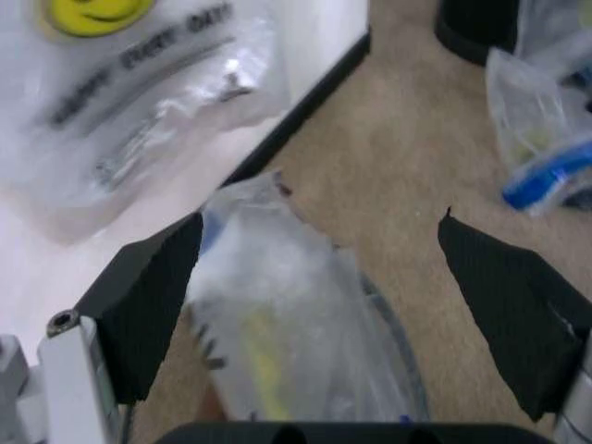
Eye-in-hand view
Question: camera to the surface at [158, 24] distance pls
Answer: It's about 32.8 cm away.

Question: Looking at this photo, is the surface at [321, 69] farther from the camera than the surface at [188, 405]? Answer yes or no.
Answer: yes

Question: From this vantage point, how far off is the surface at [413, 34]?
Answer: Looks like 79.1 cm.

